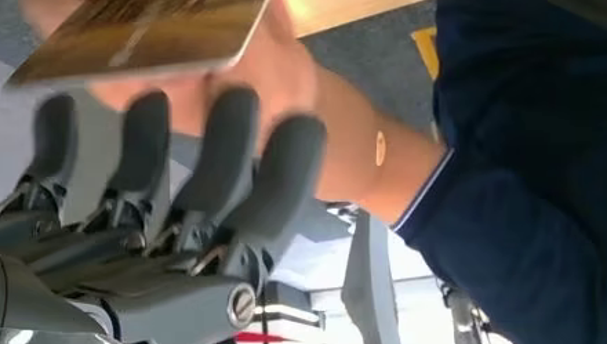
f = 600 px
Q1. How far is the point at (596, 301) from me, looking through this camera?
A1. 45.4 cm

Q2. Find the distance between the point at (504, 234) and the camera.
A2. 44.9 cm

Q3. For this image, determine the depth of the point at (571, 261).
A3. 45.7 cm

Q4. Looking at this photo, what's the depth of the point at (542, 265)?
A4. 45.2 cm

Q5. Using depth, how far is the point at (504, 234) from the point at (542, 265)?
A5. 3.4 cm

